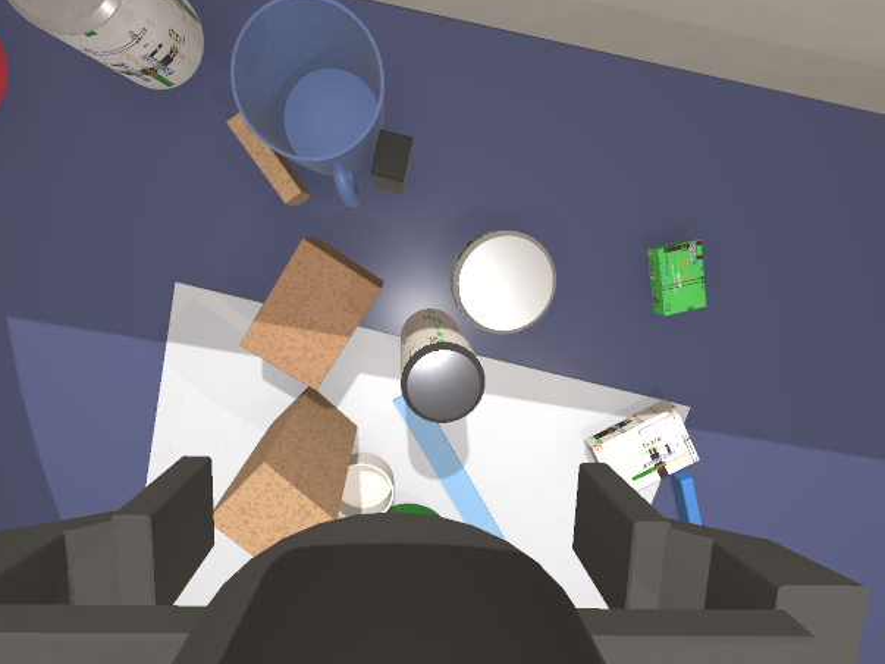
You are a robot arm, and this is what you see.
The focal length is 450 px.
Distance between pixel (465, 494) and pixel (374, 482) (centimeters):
8.9
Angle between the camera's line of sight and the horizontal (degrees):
77
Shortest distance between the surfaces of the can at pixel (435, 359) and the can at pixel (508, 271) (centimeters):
0.9
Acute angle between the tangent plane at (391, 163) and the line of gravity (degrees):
90
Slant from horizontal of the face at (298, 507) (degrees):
0
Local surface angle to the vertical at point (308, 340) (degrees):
90
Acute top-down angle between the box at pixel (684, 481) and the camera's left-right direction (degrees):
73
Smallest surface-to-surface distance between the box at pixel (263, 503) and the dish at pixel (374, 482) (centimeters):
1.3
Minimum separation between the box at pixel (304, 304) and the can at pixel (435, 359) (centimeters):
3.5
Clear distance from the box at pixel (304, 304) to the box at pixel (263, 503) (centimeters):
2.0
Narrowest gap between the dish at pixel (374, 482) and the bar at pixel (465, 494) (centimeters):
3.6
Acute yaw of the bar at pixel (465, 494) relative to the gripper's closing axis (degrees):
59
